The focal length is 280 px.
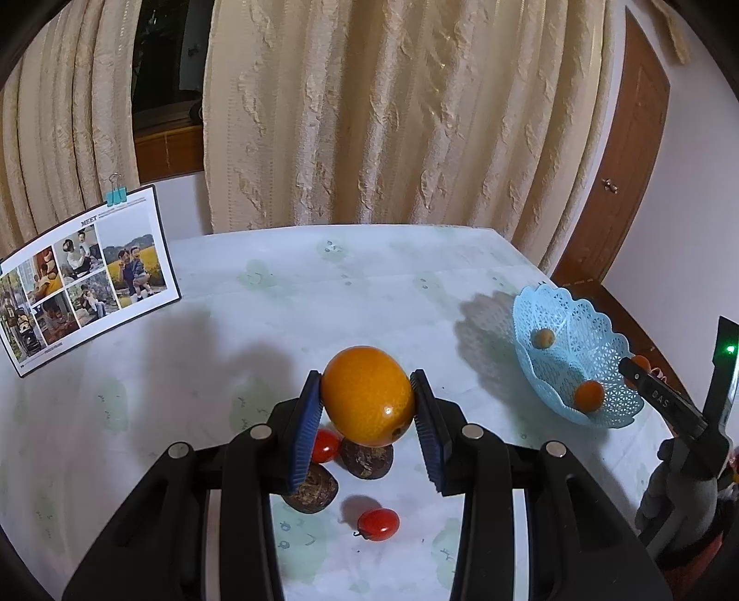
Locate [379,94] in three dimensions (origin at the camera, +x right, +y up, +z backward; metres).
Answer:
(0.025, 0.404, -0.436)

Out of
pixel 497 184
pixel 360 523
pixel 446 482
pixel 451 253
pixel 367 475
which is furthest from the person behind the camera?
pixel 497 184

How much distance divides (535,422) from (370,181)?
53.8 cm

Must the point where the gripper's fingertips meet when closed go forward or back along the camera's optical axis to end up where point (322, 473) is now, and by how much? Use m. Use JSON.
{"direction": "forward", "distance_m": 0.042}

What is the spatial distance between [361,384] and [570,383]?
315 millimetres

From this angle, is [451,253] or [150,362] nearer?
[150,362]

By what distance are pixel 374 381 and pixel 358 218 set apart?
58.1cm

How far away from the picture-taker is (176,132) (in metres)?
0.438

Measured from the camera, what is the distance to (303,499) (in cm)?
15.5

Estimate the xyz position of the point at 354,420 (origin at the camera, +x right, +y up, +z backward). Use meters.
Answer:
(-0.005, -0.041, -0.096)

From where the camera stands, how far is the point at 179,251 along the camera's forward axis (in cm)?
34.1

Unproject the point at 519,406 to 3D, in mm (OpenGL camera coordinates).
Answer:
(159, -105, -253)

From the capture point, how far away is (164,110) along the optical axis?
1.520 ft

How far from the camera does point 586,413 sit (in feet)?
0.780

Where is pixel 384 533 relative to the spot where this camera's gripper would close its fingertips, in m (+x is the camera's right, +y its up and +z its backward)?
(0.012, -0.116, -0.013)

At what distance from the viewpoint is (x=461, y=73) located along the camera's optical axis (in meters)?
0.432

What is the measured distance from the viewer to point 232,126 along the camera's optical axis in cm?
45.1

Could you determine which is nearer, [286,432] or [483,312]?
[286,432]

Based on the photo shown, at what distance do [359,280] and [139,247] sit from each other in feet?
0.928

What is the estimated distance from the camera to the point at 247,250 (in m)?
0.375

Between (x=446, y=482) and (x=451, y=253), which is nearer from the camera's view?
(x=446, y=482)

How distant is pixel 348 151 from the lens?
1.916ft

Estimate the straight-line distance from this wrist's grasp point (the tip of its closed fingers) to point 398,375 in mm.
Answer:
29

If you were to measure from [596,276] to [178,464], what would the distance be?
255.9 centimetres

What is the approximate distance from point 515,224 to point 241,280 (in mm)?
847

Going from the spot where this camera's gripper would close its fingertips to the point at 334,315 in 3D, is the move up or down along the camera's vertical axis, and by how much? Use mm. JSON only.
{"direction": "up", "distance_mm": 24}

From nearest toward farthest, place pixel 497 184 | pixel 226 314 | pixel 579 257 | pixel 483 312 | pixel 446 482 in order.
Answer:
pixel 446 482 < pixel 226 314 < pixel 483 312 < pixel 497 184 < pixel 579 257
